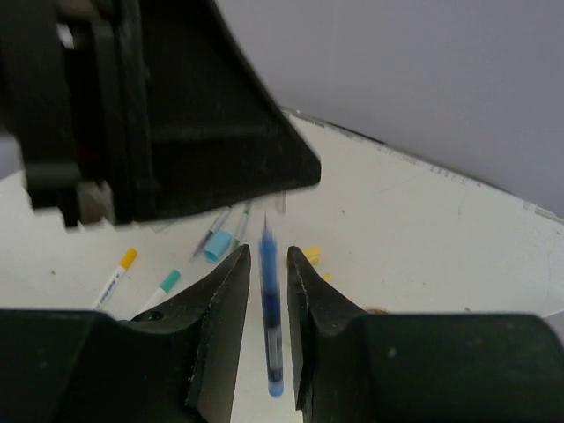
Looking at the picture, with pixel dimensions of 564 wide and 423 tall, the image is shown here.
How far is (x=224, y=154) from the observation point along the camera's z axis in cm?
11.8

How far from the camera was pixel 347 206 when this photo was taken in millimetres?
526

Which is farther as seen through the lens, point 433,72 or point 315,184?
point 433,72

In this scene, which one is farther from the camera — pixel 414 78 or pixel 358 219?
pixel 414 78

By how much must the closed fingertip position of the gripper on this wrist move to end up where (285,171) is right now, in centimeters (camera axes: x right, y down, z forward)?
(0.7, -3.4, -1.4)

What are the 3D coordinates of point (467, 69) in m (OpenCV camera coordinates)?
(0.267, -0.213, 0.493)

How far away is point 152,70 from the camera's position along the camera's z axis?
9.7 centimetres

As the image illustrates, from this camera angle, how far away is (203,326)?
0.074 meters

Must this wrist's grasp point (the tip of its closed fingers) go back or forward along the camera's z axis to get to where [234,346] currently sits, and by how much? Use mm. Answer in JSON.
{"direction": "back", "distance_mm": 28}

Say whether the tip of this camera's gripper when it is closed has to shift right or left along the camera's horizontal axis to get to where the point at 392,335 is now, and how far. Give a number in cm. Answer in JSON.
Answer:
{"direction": "right", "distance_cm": 1.7}

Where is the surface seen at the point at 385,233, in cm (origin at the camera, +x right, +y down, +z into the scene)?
(14.7, 2.3, 49.1)

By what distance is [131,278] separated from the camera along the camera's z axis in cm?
44.7

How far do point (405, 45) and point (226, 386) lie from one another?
0.564 metres

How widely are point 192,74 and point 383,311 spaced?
374 millimetres

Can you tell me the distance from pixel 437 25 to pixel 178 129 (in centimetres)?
51.7

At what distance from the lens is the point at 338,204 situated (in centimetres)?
53.0

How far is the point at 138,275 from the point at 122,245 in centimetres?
6.2

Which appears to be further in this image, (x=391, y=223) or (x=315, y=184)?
(x=391, y=223)

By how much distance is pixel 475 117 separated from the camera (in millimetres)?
530

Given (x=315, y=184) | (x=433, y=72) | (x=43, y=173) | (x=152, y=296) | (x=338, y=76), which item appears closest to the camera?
(x=43, y=173)

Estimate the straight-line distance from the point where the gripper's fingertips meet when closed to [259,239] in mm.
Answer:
339

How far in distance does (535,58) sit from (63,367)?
57.4 centimetres

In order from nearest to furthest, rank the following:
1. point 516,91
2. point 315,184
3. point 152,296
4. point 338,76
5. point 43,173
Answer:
point 43,173, point 315,184, point 152,296, point 516,91, point 338,76

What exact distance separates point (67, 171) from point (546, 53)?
55.2 cm

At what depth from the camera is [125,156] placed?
0.281 feet

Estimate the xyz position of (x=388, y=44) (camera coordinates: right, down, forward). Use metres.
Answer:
(0.167, -0.272, 0.541)

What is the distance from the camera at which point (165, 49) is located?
0.098 metres
